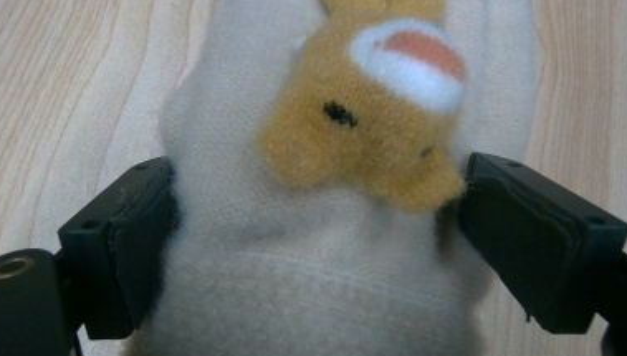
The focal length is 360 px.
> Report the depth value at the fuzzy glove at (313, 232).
Approximately 7.7 cm
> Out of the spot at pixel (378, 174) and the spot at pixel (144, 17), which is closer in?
The spot at pixel (378, 174)
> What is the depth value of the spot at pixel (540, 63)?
Approximately 12.9 cm
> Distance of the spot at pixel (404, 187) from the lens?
Approximately 8.4 cm
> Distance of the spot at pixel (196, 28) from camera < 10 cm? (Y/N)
N
